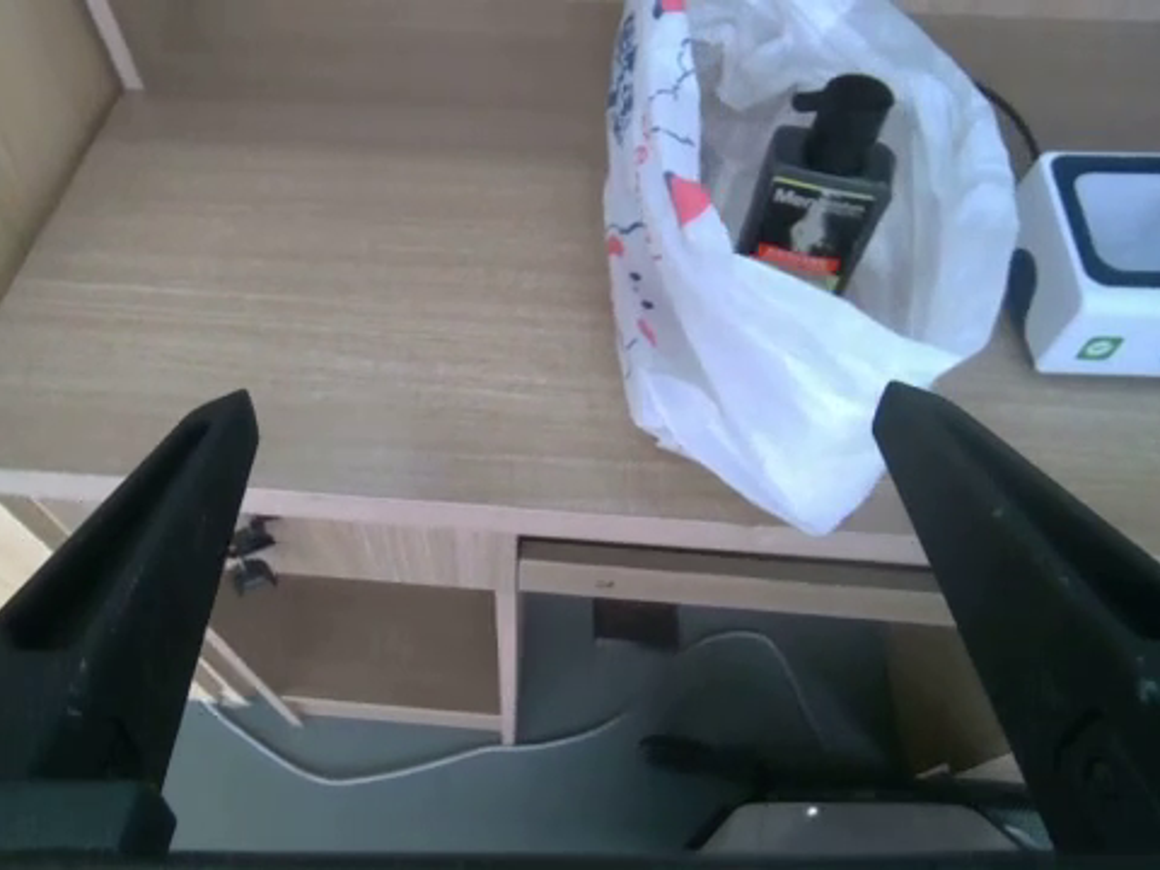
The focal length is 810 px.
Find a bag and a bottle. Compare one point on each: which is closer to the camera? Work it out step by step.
Bag: pixel (764, 358), depth ≈ 32.4 cm
Bottle: pixel (822, 182), depth ≈ 38.3 cm
Compare the depths: 32.4 < 38.3
Closer: bag
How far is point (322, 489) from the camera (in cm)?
40.0
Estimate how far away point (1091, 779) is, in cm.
8.4
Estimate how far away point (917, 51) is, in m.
0.454
